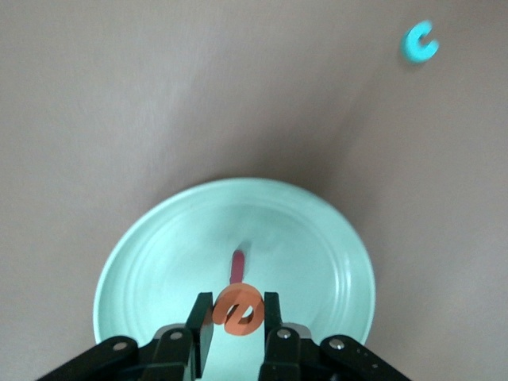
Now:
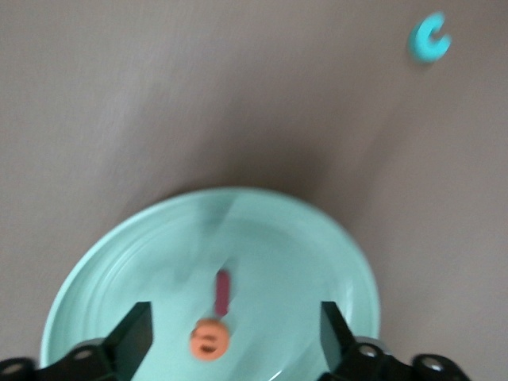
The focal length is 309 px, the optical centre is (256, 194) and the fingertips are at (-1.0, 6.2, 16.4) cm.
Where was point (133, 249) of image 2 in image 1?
[164, 230]
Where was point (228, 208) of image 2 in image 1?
[245, 195]
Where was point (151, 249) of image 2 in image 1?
[177, 230]
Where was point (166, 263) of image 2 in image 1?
[190, 242]
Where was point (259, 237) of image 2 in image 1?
[271, 221]
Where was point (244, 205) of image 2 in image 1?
[258, 194]
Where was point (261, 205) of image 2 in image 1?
[273, 193]
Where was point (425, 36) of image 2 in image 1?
[414, 40]
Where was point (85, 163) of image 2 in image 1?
[123, 159]
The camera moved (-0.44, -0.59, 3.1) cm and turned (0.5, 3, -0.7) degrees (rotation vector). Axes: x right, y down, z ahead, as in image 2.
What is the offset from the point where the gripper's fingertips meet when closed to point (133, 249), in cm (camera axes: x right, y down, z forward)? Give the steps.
In image 1: (164, 230)
Lens distortion: small
Without the rotation = (164, 230) rotated by (-0.5, -3, 0.7) degrees = (146, 232)
Shift in y = 232 − 249 = -17 px
Pixels from centre = 232 − 194 = 38 px
Depth = (focal length × move down − pixels from centre × move ahead) ÷ shift = (309 × (-0.59) − 38 × 3.1) ÷ (-17) = (-182.31 − 117.8) ÷ (-17) = -300.11 ÷ (-17) = 17.7 cm
Right of the camera = (x − centre x) × depth ÷ focal length = (133 − 256) × 17.7 ÷ 309 = -7.0 cm
Down from the camera = (y − centre y) × depth ÷ focal length = (249 − 194) × 17.7 ÷ 309 = 3.2 cm
From the fingertips = (right, down, depth) − fingertips = (-7.0, 3.2, 17.7) − (-1.0, 6.2, 16.4) = (-6.0, -3.0, 1.3) cm
Between the fingers? no
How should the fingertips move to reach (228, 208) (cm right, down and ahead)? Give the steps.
In image 1: (245, 195)
Lens distortion: small
Without the rotation = (245, 195) rotated by (-0.5, -3, 0.7) degrees = (229, 197)
Shift in y = 197 − 208 = -11 px
Pixels from centre = 197 − 194 = 3 px
Depth = (focal length × move down − pixels from centre × move ahead) ÷ shift = (309 × (-0.59) − 3 × 3.1) ÷ (-11) = (-182.31 − 9.3) ÷ (-11) = -191.61 ÷ (-11) = 17.4 cm
Right of the camera = (x − centre x) × depth ÷ focal length = (228 − 256) × 17.4 ÷ 309 = -1.6 cm
Down from the camera = (y − centre y) × depth ÷ focal length = (208 − 194) × 17.4 ÷ 309 = 0.8 cm
From the fingertips = (right, down, depth) − fingertips = (-1.6, 0.8, 17.4) − (-1.0, 6.2, 16.4) = (-0.6, -5.4, 1.0) cm
Between the fingers? no
